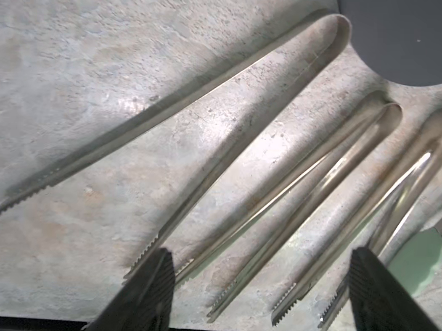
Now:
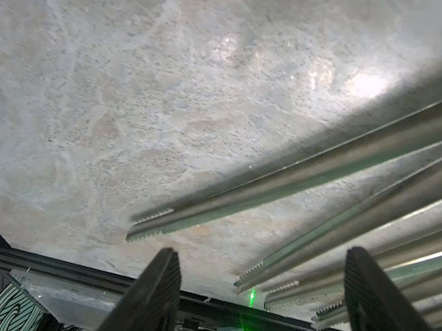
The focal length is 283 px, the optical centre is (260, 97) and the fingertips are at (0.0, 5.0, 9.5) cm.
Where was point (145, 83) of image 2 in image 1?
[63, 5]
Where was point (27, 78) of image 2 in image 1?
out of view
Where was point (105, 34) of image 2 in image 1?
out of view
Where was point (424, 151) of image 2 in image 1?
[281, 76]
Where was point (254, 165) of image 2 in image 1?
[156, 98]
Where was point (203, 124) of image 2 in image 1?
[112, 51]
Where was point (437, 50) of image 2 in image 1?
out of view
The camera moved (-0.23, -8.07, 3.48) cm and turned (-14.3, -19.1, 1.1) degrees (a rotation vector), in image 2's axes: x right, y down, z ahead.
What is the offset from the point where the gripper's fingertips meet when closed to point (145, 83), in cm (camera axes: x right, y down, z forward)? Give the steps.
In image 1: (63, 5)
Lens distortion: small
Corrected for the turn = (63, 5) rotated by (14.3, 19.1, -1.1) degrees = (165, -56)
Shift in y = -56 − 83 = -139 px
Pixels from centre = -56 − 97 = -153 px
Depth = (focal length × move down − pixels from centre × move ahead) / shift = (283 × (-8.07) − (-153) × 3.48) / (-139) = (-2283.81 − (-532.44)) / (-139) = -1751.37 / (-139) = 12.6 cm
Right of the camera = (x − centre x) × depth / focal length = (145 − 260) × 12.6 / 283 = -5.1 cm
Down from the camera = (y − centre y) × depth / focal length = (83 − 97) × 12.6 / 283 = -0.6 cm
From the fingertips = (right, down, depth) − fingertips = (-5.1, -0.6, 12.6) − (0.0, 5.0, 9.5) = (-5.1, -5.6, 3.1) cm
Between the fingers? no
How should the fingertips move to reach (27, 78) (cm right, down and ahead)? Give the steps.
In image 1: out of view, so can't triangulate
Depth by eye ≈ 14.4 cm
Right of the camera = (x − centre x) × depth / focal length = (27 − 260) × 14.4 / 283 = -11.9 cm
Down from the camera = (y − centre y) × depth / focal length = (78 − 97) × 14.4 / 283 = -1.0 cm
From the fingertips = (right, down, depth) − fingertips = (-11.9, -1.0, 14.4) − (0.0, 5.0, 9.5) = (-11.9, -6.0, 4.9) cm
Between the fingers? no
